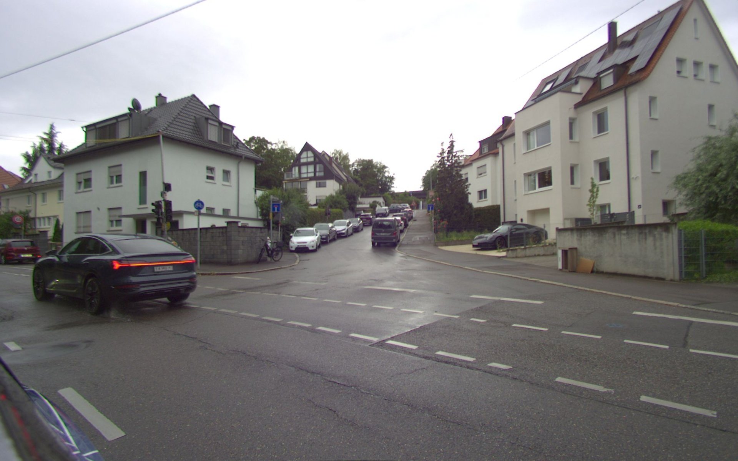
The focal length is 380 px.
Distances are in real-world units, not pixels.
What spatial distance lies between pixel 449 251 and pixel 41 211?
1865 inches

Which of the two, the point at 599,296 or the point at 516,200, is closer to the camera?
the point at 599,296

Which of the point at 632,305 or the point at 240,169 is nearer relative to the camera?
the point at 632,305

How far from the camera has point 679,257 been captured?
1009 cm

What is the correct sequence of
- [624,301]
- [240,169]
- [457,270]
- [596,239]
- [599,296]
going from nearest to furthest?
[624,301] < [599,296] < [596,239] < [457,270] < [240,169]

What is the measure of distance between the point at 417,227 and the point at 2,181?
60346 mm

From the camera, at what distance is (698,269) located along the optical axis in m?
10.5

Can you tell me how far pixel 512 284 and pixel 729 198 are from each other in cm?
789

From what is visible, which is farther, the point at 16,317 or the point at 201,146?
the point at 201,146

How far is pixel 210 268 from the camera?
779 centimetres

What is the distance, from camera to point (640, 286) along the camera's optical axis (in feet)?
30.4

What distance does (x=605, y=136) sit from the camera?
2344 cm

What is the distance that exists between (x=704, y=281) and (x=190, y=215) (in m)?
22.5

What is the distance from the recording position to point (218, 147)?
2797cm

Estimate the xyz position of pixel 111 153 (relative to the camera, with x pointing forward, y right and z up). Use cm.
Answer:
(2712, -1779, 518)

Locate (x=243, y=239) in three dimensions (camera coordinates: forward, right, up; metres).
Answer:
(17.77, -5.57, -0.44)

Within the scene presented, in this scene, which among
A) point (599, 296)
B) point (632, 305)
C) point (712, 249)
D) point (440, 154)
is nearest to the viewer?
point (632, 305)

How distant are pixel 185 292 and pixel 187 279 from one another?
0.85 feet

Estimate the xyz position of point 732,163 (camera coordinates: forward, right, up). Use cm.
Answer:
(1105, 1062, 185)

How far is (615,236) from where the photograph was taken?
38.9 feet

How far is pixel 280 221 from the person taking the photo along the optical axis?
2473 centimetres

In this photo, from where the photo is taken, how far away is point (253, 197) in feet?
102

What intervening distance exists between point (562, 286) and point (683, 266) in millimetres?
3503
